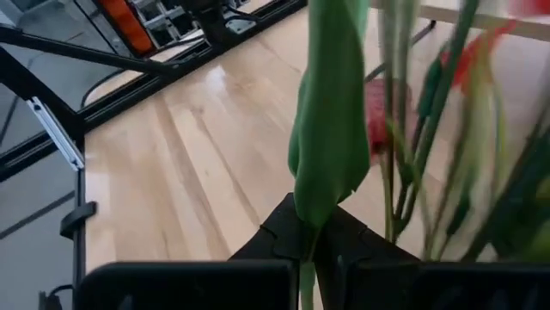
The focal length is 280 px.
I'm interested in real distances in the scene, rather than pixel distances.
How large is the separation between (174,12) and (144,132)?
1824mm

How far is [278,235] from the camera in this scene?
0.070m

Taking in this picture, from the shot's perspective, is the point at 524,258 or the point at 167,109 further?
the point at 167,109

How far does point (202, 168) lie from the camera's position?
422 millimetres

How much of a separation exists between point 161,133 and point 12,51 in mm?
266

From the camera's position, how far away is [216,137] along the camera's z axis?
0.455 metres

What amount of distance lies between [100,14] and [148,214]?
2.439 meters

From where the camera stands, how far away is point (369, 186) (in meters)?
0.323

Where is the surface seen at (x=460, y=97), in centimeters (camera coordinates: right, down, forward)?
(23.9, -7.7, 35.9)

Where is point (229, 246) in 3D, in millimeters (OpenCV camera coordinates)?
(-55, 107, 330)

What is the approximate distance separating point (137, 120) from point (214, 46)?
0.228m

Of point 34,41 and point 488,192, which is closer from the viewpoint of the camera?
point 488,192

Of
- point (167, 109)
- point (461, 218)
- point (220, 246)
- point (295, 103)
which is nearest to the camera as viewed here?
point (461, 218)

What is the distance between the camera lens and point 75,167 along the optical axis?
513 millimetres

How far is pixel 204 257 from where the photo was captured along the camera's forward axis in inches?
13.01

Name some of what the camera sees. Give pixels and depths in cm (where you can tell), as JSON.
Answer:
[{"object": "broad green leaf", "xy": [326, 129], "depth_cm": 7.7}, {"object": "thin green stem", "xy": [308, 269]}]

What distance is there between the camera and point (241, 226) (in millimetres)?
342

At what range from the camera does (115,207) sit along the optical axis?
42.6 cm
